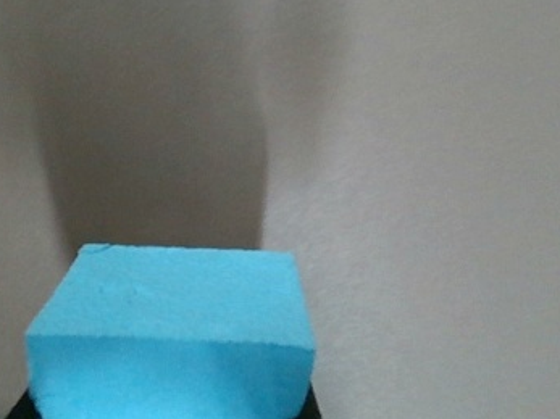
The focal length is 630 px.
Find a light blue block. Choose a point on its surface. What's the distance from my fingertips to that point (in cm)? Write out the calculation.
Where the fingertips would meet: pixel (175, 410), depth ≈ 16.4 cm
Light blue block: pixel (171, 353), depth ≈ 12.4 cm
Forward = object depth - fingertip depth = 12.4 - 16.4 = -4.0 cm
Right of the fingertips ≈ 0.2 cm
Down from the fingertips ≈ -2.7 cm
Distance = sqrt(forward^2 + right^2 + down^2) = sqrt((-4.0)^2 + 0.2^2 + (-2.7)^2) = 4.8 cm
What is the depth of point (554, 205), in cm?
20.7
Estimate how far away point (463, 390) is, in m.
0.229
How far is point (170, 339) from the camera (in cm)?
12.3
